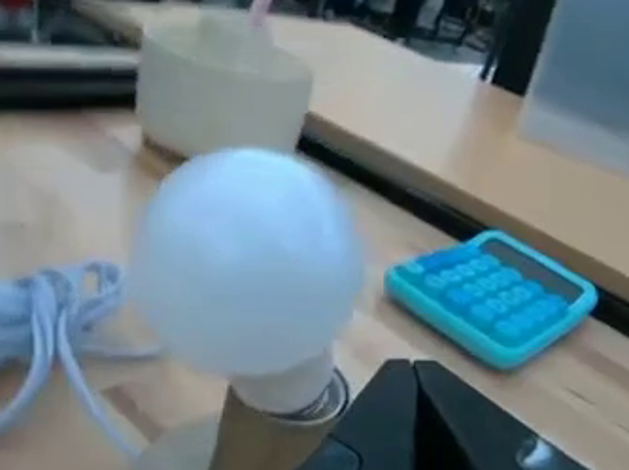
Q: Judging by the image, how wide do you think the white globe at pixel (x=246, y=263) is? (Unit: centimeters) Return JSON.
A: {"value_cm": 5.6}
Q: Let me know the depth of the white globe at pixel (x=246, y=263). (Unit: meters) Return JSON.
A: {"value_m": 0.144}
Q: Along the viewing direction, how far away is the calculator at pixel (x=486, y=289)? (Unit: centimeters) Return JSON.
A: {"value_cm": 42.4}
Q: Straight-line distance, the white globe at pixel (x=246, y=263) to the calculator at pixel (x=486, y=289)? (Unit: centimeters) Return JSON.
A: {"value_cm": 30.3}
